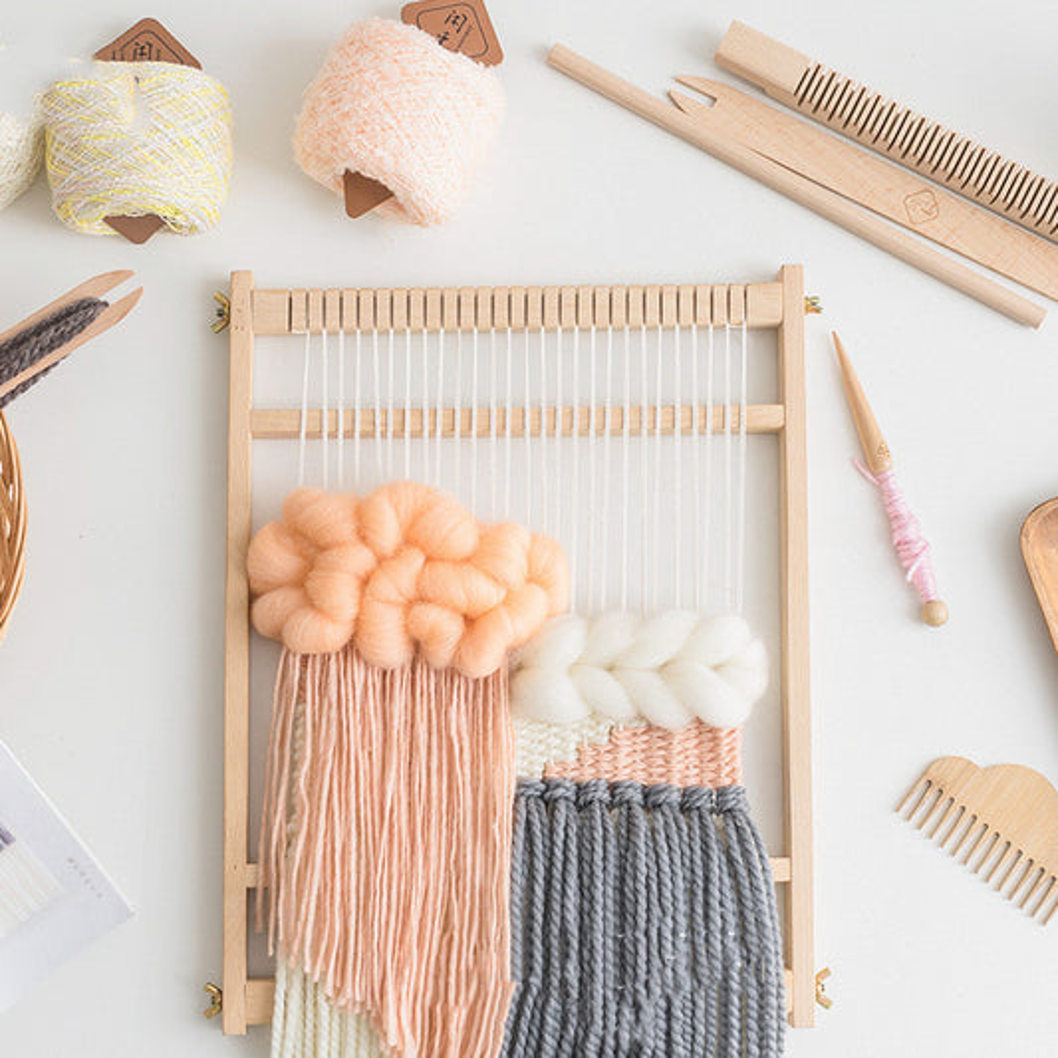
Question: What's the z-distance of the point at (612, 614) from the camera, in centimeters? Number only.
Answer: 88.4

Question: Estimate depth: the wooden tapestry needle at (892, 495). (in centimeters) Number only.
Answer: 90.9

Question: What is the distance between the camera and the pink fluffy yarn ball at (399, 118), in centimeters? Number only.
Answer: 86.1

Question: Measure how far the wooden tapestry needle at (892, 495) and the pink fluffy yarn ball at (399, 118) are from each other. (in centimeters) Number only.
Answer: 31.6

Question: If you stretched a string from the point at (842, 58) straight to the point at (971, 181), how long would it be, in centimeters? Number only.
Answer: 9.7

